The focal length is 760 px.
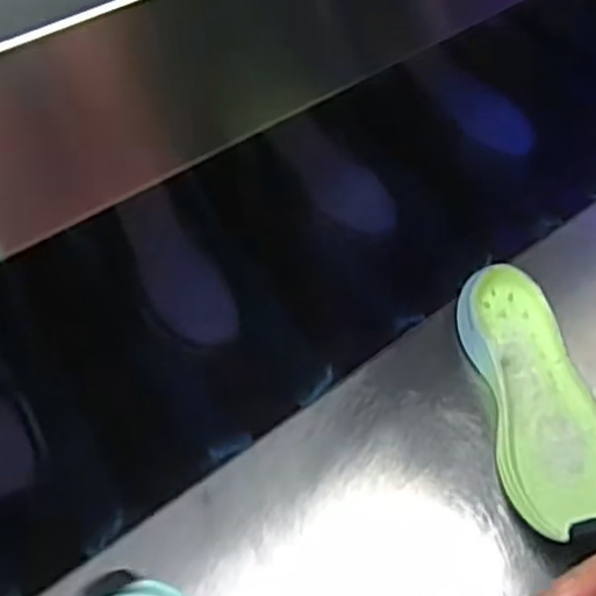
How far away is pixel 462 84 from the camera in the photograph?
84.5 centimetres

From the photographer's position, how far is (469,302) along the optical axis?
64.2 cm

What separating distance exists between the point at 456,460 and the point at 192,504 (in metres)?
0.197

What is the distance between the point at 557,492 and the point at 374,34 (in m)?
0.463

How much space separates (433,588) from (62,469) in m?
0.329

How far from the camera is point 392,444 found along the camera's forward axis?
0.630m

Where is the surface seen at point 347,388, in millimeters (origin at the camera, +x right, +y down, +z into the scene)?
(45, 72, 660)

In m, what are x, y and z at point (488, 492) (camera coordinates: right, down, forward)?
(0.144, 0.142, 0.587)

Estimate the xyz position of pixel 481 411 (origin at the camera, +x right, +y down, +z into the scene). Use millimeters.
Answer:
(149, 90, 623)

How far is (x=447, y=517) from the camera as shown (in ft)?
1.932

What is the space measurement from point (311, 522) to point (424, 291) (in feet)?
0.860

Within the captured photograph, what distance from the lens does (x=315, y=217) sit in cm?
81.5

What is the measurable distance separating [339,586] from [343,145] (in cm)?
41.9

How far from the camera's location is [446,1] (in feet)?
2.535

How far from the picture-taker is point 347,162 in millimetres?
801

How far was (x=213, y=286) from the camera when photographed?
753 millimetres

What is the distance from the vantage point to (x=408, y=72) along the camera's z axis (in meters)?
0.827
